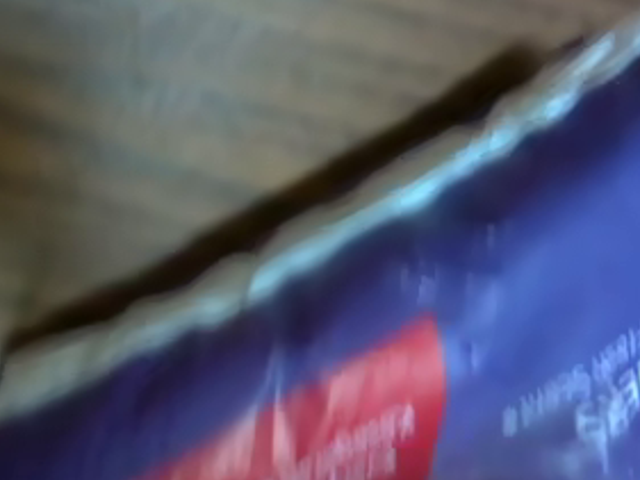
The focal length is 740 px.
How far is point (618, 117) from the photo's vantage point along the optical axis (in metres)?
0.120

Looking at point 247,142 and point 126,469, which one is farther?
point 247,142

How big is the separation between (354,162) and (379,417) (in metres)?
0.062

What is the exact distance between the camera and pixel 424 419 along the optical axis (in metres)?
0.106

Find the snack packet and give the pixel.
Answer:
[481, 390]

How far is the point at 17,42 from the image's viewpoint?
0.123m

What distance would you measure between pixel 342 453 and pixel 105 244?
0.060 metres

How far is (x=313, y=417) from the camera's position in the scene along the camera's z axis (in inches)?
4.00

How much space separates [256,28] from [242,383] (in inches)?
2.76

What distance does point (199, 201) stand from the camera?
140mm

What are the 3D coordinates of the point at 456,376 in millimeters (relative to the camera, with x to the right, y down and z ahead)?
(18, 19, 107)

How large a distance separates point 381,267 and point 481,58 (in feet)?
0.221

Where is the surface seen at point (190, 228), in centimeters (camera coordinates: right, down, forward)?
(-2.5, -0.2, 14.0)

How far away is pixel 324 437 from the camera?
0.102 m

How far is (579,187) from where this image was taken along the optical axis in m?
0.114

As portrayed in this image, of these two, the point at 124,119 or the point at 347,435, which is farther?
the point at 124,119

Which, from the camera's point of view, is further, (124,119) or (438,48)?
(438,48)

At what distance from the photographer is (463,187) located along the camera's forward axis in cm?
11.7
